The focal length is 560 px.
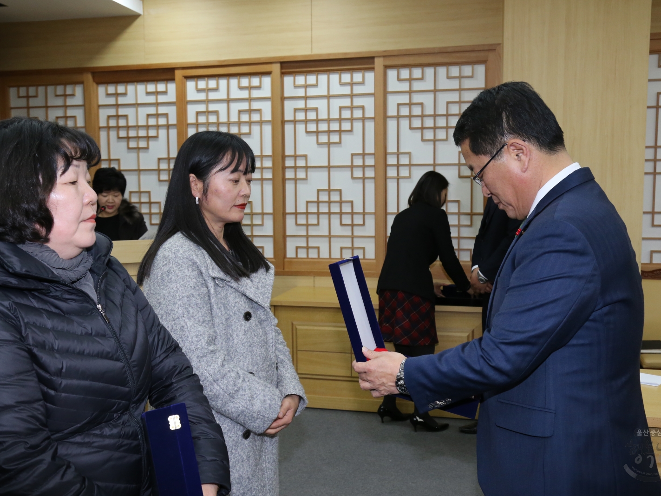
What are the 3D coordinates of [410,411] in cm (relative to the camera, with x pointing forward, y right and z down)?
(367, 52, 107)

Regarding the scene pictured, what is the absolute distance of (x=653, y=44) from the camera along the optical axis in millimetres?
4032

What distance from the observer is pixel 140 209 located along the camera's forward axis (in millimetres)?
4775

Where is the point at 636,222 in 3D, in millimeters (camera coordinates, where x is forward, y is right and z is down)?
(3110, 1687, -141)

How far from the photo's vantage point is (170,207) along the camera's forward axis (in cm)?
154

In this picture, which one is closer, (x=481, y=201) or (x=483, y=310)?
(x=483, y=310)

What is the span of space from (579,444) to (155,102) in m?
4.31

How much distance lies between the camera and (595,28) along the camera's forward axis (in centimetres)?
311

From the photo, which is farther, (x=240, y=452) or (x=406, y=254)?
(x=406, y=254)

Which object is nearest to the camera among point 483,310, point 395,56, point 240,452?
point 240,452

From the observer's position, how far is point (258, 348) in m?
1.54

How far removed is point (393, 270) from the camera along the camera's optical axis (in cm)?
339

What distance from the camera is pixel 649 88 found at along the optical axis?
4106 mm

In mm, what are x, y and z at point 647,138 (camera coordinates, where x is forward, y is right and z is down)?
(4083, 2294, -794)

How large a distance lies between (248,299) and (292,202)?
2.98 meters

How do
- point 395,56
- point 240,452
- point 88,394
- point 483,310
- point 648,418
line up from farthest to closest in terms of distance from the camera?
point 395,56
point 483,310
point 648,418
point 240,452
point 88,394

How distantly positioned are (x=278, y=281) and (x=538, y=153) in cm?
341

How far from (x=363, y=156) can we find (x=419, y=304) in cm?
142

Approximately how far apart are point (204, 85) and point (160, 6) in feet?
2.35

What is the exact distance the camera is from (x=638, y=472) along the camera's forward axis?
1.21 meters

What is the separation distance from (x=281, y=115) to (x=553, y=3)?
6.74 ft

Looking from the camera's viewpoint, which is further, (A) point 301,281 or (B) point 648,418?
(A) point 301,281

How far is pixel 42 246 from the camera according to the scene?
1019mm
